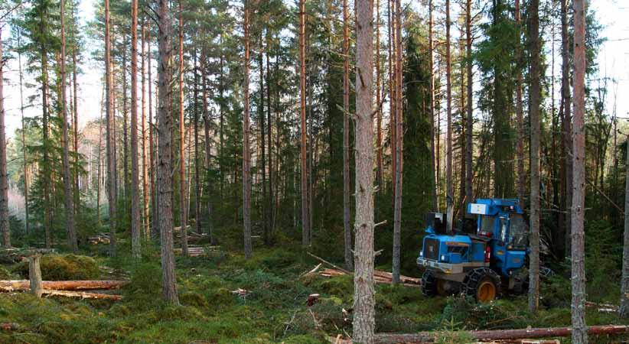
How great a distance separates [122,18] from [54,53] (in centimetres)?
468

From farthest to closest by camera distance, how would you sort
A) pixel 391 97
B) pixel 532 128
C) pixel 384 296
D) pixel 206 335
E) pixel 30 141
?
pixel 30 141 → pixel 391 97 → pixel 384 296 → pixel 532 128 → pixel 206 335

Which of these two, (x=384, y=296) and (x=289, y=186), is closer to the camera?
(x=384, y=296)

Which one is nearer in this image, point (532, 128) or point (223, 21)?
point (532, 128)

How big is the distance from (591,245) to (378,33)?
44.4ft

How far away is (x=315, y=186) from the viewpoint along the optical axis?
26.0 m

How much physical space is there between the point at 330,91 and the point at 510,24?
14.9 meters

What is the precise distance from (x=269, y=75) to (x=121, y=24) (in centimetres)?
823

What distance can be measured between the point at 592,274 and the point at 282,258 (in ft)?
37.5

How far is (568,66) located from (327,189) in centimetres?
1407

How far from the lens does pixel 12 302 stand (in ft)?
27.4

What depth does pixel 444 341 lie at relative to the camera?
6406 mm

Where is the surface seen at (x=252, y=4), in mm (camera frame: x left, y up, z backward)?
(2629, 7049, -17547)

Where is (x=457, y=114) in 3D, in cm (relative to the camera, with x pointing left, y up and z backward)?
(-828, 333, -2402)

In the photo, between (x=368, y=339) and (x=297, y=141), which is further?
(x=297, y=141)

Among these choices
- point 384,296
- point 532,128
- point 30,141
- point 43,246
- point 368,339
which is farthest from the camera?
point 30,141

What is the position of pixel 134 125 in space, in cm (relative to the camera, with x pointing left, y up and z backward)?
(588, 151, -1358)

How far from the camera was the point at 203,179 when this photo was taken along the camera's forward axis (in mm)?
25781

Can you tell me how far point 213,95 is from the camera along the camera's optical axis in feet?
85.9

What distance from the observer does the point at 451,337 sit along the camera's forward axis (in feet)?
19.8

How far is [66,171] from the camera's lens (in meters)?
18.6

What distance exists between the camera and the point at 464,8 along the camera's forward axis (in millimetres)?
15430

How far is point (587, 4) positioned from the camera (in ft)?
49.5
